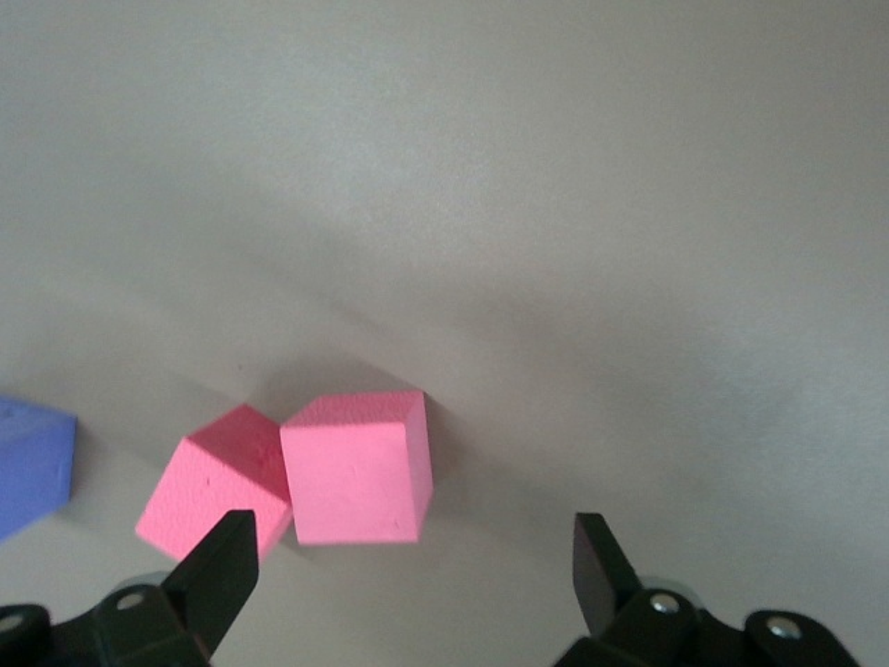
Prompt: Check whether the end effector's approach axis comes within 20 millimetres of the adjoining pink block at (356, 448).
1. Yes
2. No
Response: 2. No

Prompt: Along the approach vector, what's the offset from the TCP to the adjoining pink block at (356, 448)?
1. 51 millimetres
2. 148 millimetres
3. 252 millimetres
4. 87 millimetres
Response: 4. 87 millimetres

